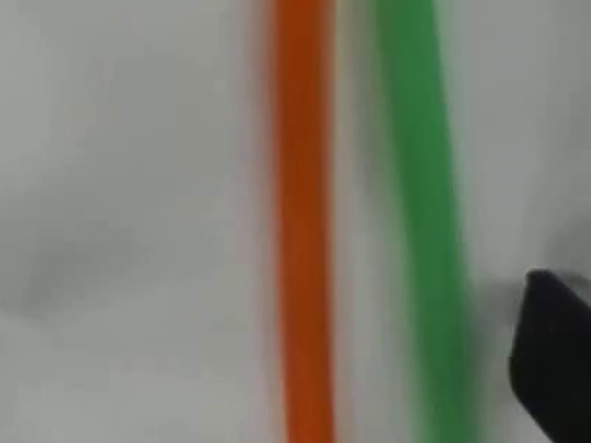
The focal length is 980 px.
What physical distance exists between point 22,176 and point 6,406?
0.042 meters

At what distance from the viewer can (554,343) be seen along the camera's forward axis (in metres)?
0.159

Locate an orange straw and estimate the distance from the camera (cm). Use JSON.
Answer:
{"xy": [302, 98], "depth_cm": 15.2}

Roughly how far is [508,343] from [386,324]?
0.066ft

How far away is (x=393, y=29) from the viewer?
151 mm

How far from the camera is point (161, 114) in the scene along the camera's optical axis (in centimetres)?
14.9

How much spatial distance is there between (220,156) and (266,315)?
29 mm

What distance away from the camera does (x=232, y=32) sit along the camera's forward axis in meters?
0.147

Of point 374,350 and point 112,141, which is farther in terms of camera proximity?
point 374,350

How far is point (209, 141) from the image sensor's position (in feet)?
0.500

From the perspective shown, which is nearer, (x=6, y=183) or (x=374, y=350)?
(x=6, y=183)

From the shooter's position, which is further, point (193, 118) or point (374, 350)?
point (374, 350)

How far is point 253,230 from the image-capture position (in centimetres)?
15.9

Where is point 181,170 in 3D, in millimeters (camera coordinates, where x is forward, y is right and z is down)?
(153, -18, -8)

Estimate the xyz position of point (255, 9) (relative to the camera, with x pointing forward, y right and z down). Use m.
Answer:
(0.146, -0.006, -0.031)

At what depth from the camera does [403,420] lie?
177 millimetres

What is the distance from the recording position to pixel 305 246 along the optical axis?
0.161 metres

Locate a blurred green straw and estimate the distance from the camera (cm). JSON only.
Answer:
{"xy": [419, 140], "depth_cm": 15.8}
